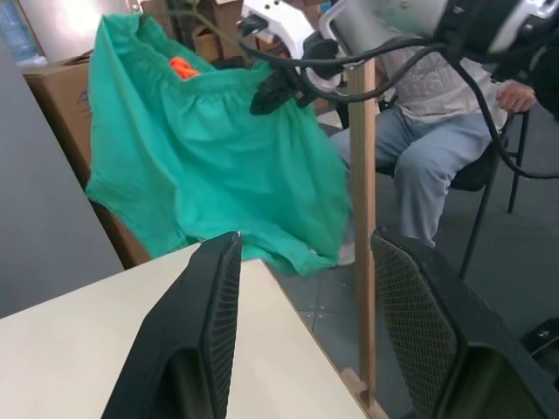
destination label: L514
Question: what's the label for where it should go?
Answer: L514

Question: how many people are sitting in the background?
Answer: just one

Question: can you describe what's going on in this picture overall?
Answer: a robot arm is holding up a green piece of clothing with an elastic waistband near a pale table, with cardboard boxes behind it. someone in jeans is sitting on a chair in the background, and dark gripper fingers show at the bottom of the view.

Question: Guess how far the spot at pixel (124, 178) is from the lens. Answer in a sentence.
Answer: I'd say 444 mm.

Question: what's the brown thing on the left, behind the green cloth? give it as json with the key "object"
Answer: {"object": "cardboard box"}

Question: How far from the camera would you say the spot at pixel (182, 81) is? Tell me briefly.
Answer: Close to 407 mm.

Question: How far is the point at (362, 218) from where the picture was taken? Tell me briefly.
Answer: 643 mm, roughly.

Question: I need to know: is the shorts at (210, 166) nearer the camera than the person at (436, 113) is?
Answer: yes

